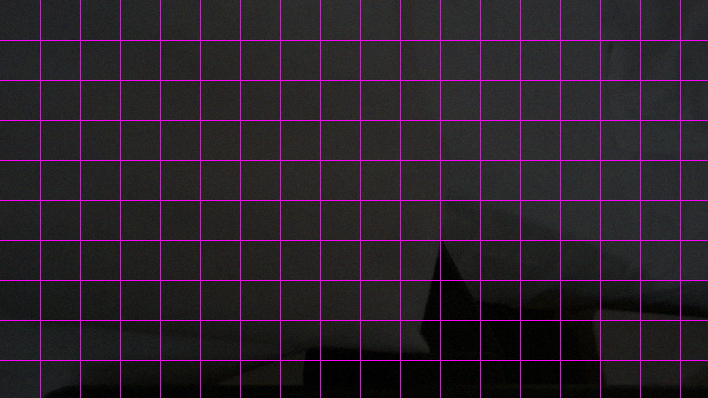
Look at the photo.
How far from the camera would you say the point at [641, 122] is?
It's roughly 13.6 inches from the lens.

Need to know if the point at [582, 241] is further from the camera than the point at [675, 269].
No.

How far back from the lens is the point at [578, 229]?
Maybe 12.5 inches.

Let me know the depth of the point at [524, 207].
Maybe 11.4 inches.

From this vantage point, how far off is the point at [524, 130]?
It's about 11.9 inches away.

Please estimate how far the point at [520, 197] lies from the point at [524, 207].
They're about 0.4 inches apart.

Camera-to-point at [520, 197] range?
The camera is 11.4 inches from the point at [520, 197].

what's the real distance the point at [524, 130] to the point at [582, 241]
Best guess: 4.6 inches.

